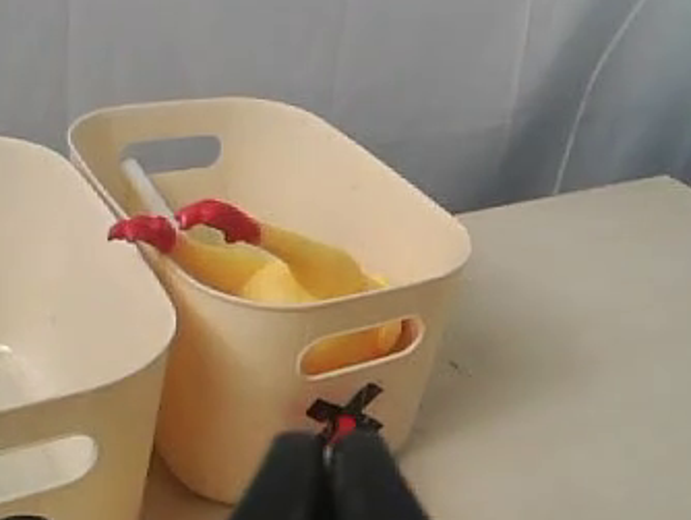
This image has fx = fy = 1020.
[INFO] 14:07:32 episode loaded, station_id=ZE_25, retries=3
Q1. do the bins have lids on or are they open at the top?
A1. open at the top

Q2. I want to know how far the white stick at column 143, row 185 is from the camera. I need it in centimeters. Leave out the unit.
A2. 66.6

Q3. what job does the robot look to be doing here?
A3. probably sorting items into or out of bins

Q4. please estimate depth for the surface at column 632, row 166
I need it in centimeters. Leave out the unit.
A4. 117.9

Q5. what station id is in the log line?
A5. ZE_25

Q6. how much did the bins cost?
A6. can't tell from a photo

